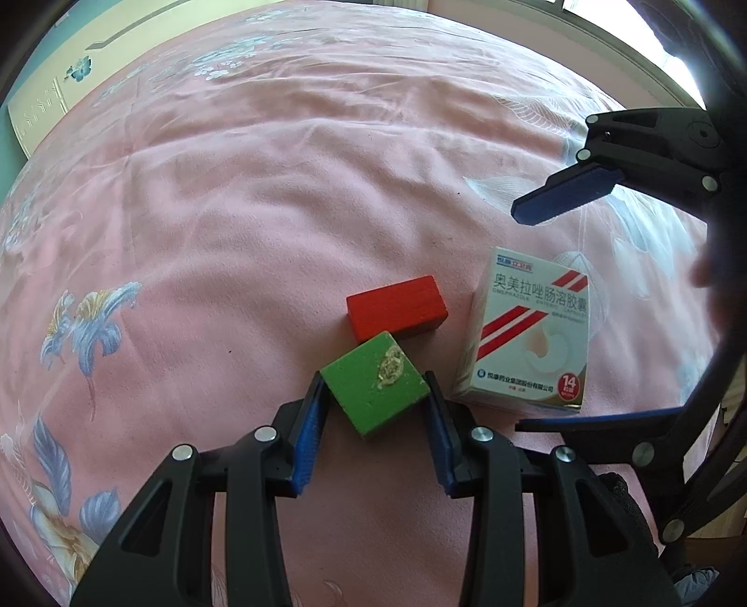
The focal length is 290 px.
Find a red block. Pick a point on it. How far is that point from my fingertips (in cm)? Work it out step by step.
Where the fingertips would meet: at (376, 384), depth ≈ 13.1 cm
Red block: at (396, 314), depth ≈ 11.4 cm
Forward = object depth − fingertip depth = 11.4 − 13.1 = -1.7 cm
Right of the fingertips ≈ 0.8 cm
Down from the fingertips ≈ -3.3 cm
Total distance = √(forward² + right² + down²) = √((-1.7)² + 0.8² + (-3.3)²) = 3.8 cm
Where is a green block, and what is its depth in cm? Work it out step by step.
Location: (376, 390)
Edge pixels: (340, 405), (409, 359)
Span in the image = √((409 − 340)² + (405 − 359)²) = 83 px
Actual span ≈ 2.9 cm
Distance from the camera = focal length × actual span ÷ span in the image = 290 × 2.9 ÷ 83 = 10.1 cm
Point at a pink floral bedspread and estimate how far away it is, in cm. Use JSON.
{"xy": [262, 196], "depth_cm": 15.0}
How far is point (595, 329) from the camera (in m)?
0.125
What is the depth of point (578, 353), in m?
0.082
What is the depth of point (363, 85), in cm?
21.1
